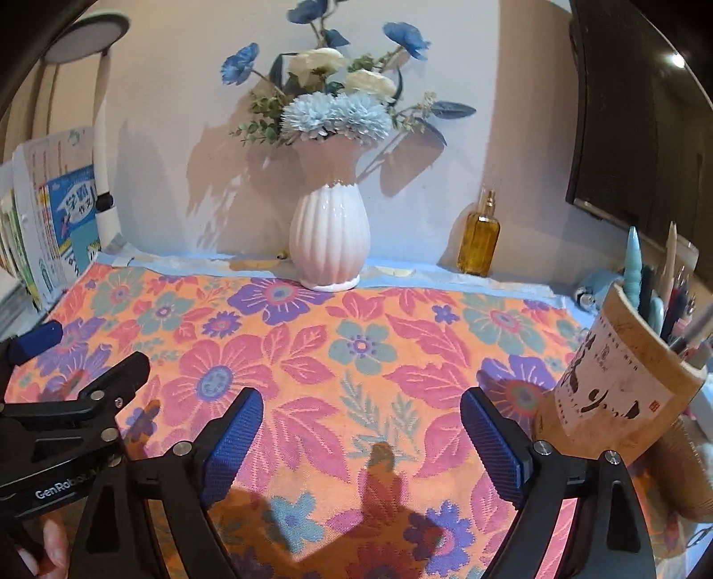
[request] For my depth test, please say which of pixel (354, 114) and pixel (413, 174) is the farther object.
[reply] pixel (413, 174)
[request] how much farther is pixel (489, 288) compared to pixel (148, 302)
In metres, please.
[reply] 0.08
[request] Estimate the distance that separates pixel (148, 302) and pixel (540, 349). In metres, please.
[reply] 0.45
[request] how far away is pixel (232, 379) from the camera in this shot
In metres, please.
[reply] 0.19
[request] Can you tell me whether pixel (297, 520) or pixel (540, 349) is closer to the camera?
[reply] pixel (297, 520)
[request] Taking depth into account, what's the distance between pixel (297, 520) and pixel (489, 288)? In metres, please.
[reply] 0.34
